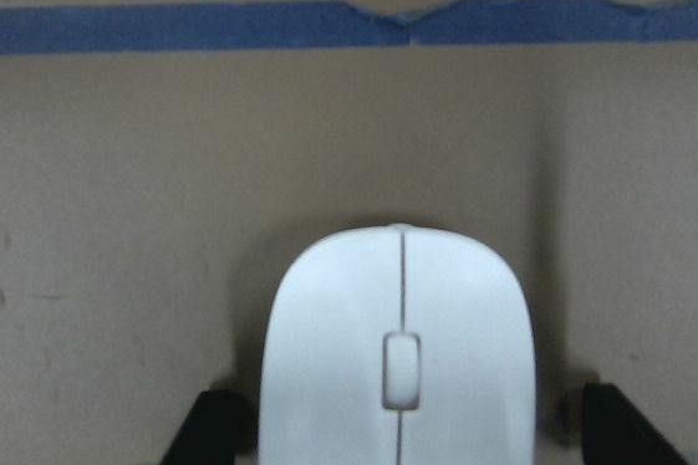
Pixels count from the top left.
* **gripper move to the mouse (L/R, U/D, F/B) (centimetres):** left 0 / up 3 / back 4
